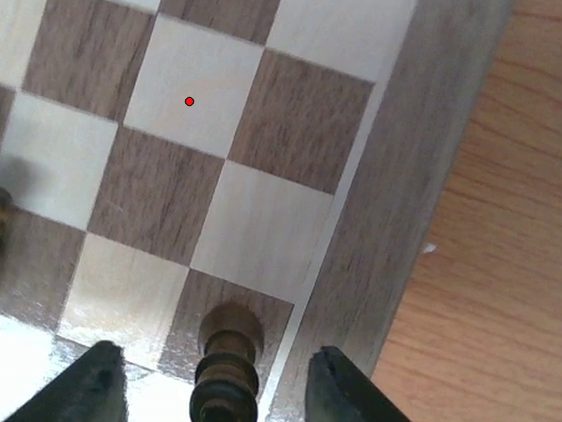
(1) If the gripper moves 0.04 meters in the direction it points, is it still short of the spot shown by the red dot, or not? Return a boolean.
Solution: True
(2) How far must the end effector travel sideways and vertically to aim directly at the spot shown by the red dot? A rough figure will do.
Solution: Left by 0.01 meters; up by 0.04 meters.
